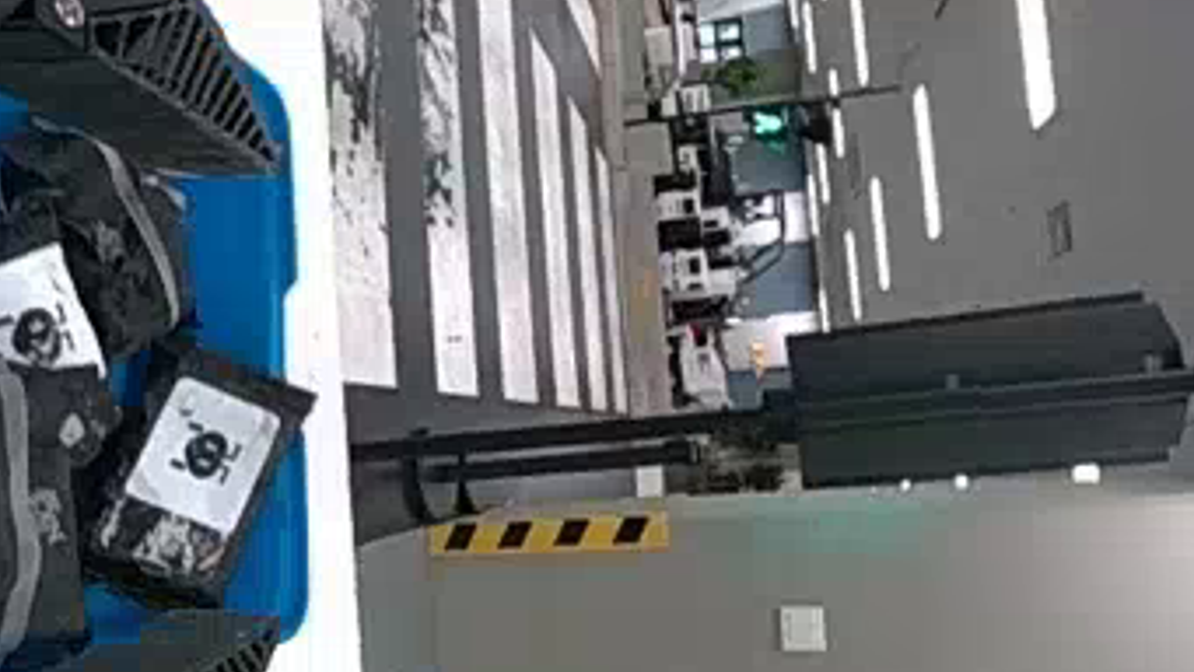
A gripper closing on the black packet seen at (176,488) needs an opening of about 7 centimetres.
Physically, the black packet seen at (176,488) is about 12 centimetres in length.
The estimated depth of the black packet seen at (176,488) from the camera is 38 centimetres.
